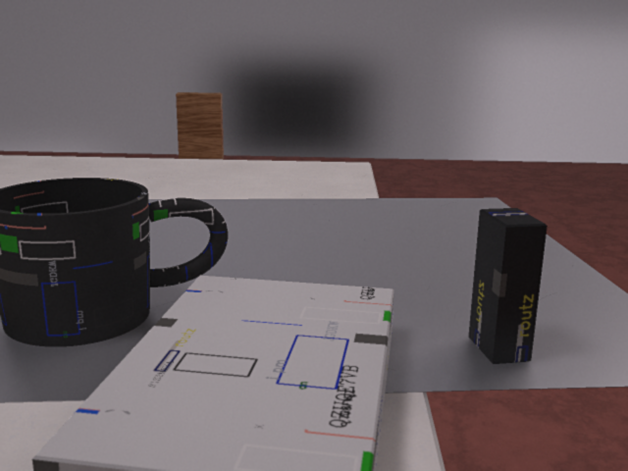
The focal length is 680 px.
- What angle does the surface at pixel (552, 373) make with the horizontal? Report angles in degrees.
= 0
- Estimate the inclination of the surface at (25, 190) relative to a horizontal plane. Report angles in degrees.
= 89
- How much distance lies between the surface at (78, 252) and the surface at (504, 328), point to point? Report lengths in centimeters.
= 19.2
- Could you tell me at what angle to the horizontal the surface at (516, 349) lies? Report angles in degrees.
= 90
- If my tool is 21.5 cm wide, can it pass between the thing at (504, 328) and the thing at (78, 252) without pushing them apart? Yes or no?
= No
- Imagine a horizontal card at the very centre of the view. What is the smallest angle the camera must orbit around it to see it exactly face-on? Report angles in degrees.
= 73
